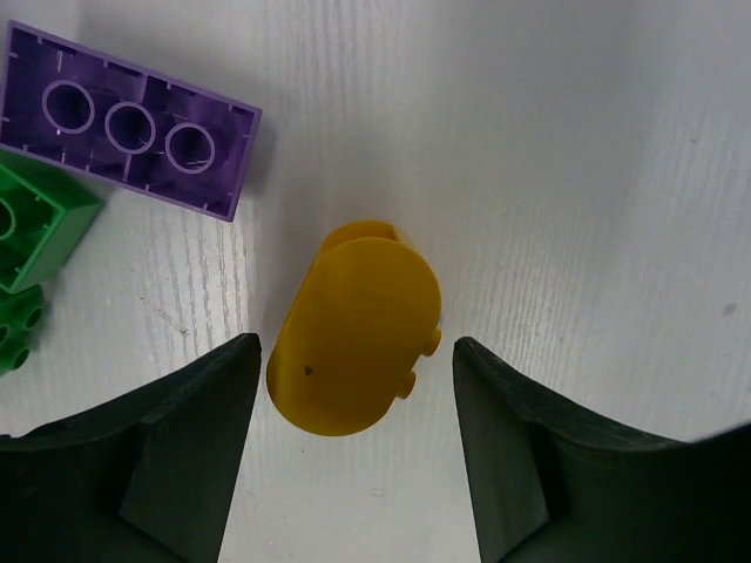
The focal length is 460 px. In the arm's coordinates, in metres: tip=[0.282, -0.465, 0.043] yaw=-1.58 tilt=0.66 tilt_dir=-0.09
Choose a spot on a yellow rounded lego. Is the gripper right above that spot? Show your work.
Yellow rounded lego: at (353, 333)
Where the gripper would land: (354, 341)
Offset right in the picture ≈ 0.000 m
Offset up in the picture ≈ 0.009 m
Picture right, in the arm's axes = (cos(yaw), sin(yaw)) = (cos(-1.58), sin(-1.58)) = (-0.009, -1.000)
Picture up, in the arm's axes = (-sin(yaw), cos(yaw)) = (1.000, -0.009)
Move = offset right · picture right + offset up · picture up = 0.000 · (-0.009, -1.000) + 0.009 · (1.000, -0.009) = (0.009, 0.000) m
New position = tip + move = (0.282, -0.465) + (0.009, 0.000) = (0.291, -0.465) m
Distance to move = √(0.009² + 0.000²) = 0.009 m
Lined up (within 0.02 m)? 0.009 < 0.02, so yes
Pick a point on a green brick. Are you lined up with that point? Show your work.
Green brick: at (31, 229)
Where the gripper would land: (354, 341)
Offset right in the picture ≈ -0.092 m
Offset up in the picture ≈ 0.037 m
Picture right, in the arm's axes = (cos(yaw), sin(yaw)) = (cos(-1.58), sin(-1.58)) = (-0.009, -1.000)
Picture up, in the arm's axes = (-sin(yaw), cos(yaw)) = (1.000, -0.009)
Move = offset right · picture right + offset up · picture up = -0.092 · (-0.009, -1.000) + 0.037 · (1.000, -0.009) = (0.038, 0.092) m
New position = tip + move = (0.282, -0.465) + (0.038, 0.092) = (0.320, -0.373) m
Distance to move = √(0.038² + 0.092²) = 0.100 m
Lined up (within 0.02 m)? 0.100 ≥ 0.02, so no
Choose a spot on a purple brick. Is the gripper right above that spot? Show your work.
Purple brick: at (130, 123)
Where the gripper would land: (354, 341)
Offset right in the picture ≈ -0.061 m
Offset up in the picture ≈ 0.065 m
Picture right, in the arm's axes = (cos(yaw), sin(yaw)) = (cos(-1.58), sin(-1.58)) = (-0.009, -1.000)
Picture up, in the arm's axes = (-sin(yaw), cos(yaw)) = (1.000, -0.009)
Move = offset right · picture right + offset up · picture up = -0.061 · (-0.009, -1.000) + 0.065 · (1.000, -0.009) = (0.066, 0.060) m
New position = tip + move = (0.282, -0.465) + (0.066, 0.060) = (0.348, -0.405) m
Distance to move = √(0.066² + 0.060²) = 0.089 m
Lined up (within 0.02 m)? 0.089 ≥ 0.02, so no
